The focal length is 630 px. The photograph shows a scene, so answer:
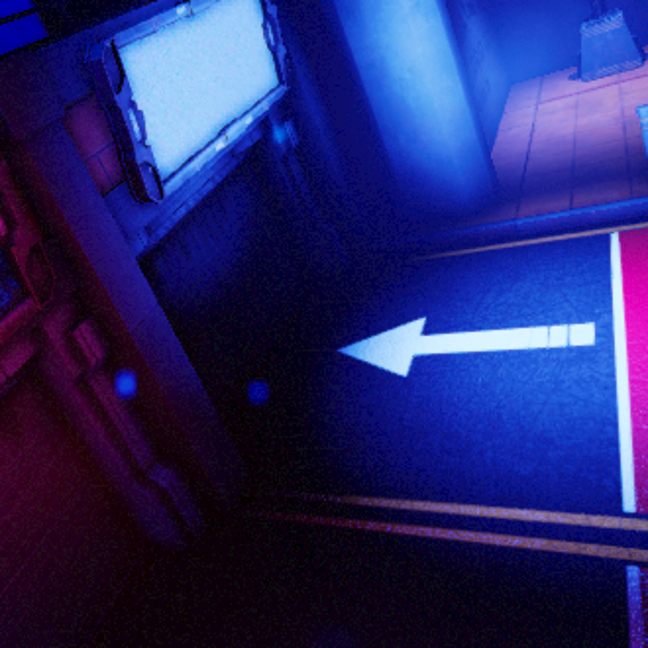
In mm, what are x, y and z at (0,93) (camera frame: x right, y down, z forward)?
(-2489, -1776, 4313)

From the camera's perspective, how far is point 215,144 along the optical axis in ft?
21.9

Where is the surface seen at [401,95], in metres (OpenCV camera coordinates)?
(1.08, -3.37, 9.13)

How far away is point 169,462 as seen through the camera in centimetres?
638

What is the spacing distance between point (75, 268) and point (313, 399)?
3.60 m

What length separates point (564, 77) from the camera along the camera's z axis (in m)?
13.8

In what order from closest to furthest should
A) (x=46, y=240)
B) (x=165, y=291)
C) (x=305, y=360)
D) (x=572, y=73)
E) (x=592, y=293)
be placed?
(x=46, y=240), (x=165, y=291), (x=592, y=293), (x=305, y=360), (x=572, y=73)

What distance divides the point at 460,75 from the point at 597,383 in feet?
16.0

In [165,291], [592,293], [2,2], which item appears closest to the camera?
[2,2]

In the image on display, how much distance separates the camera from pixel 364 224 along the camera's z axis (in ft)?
34.3

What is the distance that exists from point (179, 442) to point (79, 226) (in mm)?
2371

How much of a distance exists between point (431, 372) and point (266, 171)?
13.1 feet

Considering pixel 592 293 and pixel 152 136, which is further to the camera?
pixel 592 293

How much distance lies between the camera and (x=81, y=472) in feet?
19.6

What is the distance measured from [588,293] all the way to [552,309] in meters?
0.43

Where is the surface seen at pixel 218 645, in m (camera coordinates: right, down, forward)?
(-0.94, 2.63, 5.56)

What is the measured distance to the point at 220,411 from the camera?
8032mm

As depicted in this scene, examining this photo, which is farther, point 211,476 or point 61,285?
point 211,476

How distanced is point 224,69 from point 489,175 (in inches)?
187

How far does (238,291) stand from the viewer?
860cm

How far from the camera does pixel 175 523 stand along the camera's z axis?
6.43 m

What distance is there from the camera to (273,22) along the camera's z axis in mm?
7865

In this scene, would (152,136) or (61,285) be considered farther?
(152,136)
